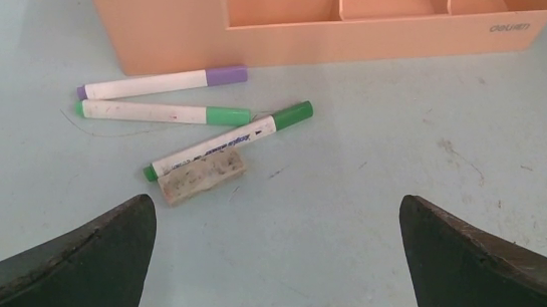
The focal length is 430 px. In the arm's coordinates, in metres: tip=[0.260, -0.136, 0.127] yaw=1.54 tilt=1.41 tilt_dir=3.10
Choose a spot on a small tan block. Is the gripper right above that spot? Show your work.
Small tan block: at (219, 167)
Going straight down, the gripper lands at: (268, 290)
Gap right in the image: about -0.032 m
Gap up in the image: about 0.075 m
Image right, in the arm's axes = (cos(yaw), sin(yaw)) = (cos(1.54), sin(1.54)) = (0.031, 1.000)
Image up, in the arm's axes = (-sin(yaw), cos(yaw)) = (-1.000, 0.031)
Move = gap right * image right + gap up * image up = -0.032 * (0.031, 1.000) + 0.075 * (-1.000, 0.031) = (-0.076, -0.030) m
Target = tip + move = (0.260, -0.136) + (-0.076, -0.030) = (0.184, -0.166) m
Length of the move = sqrt((-0.076)^2 + (-0.030)^2) = 0.082 m
Lined up (within 0.02 m)? 0.082 >= 0.02, so no
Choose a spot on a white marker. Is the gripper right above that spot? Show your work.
White marker: at (163, 83)
Going straight down, the gripper lands at: (268, 290)
Gap right in the image: about -0.076 m
Gap up in the image: about 0.144 m
Image right, in the arm's axes = (cos(yaw), sin(yaw)) = (cos(1.54), sin(1.54)) = (0.031, 1.000)
Image up, in the arm's axes = (-sin(yaw), cos(yaw)) = (-1.000, 0.031)
Move = gap right * image right + gap up * image up = -0.076 * (0.031, 1.000) + 0.144 * (-1.000, 0.031) = (-0.146, -0.072) m
Target = tip + move = (0.260, -0.136) + (-0.146, -0.072) = (0.114, -0.208) m
Length of the move = sqrt((-0.146)^2 + (-0.072)^2) = 0.163 m
Lined up (within 0.02 m)? 0.163 >= 0.02, so no
